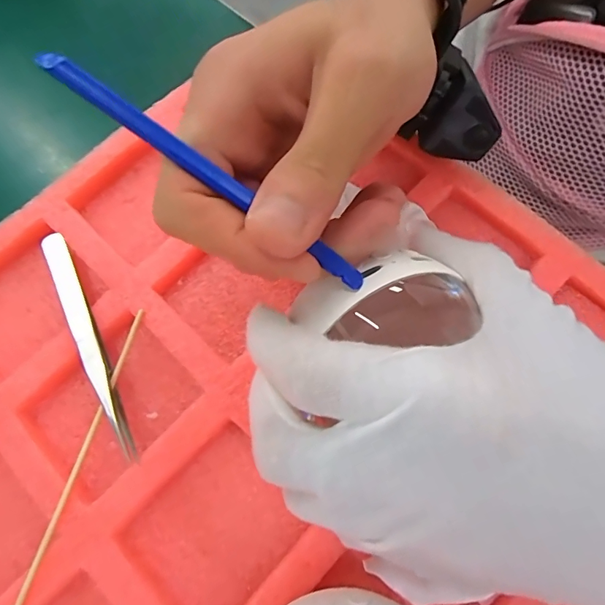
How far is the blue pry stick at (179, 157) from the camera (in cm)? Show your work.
Edge pixels: (41, 54), (361, 285)
Physical span across the view ≈ 11.3 cm
Apparent span = √((361 - 41)² + (285 - 54)²) = 395 px
Focal length ≈ 420 px
Depth = focal length · physical span / apparent span = 420 · 11.3 / 395 = 12.0 cm
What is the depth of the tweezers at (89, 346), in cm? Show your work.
Edge pixels: (50, 235), (131, 459)
Physical span across the view ≈ 10.8 cm
Apparent span = √((131 - 50)² + (459 - 235)²) = 238 px
Depth = focal length · physical span / apparent span = 420 · 10.8 / 238 = 19.1 cm
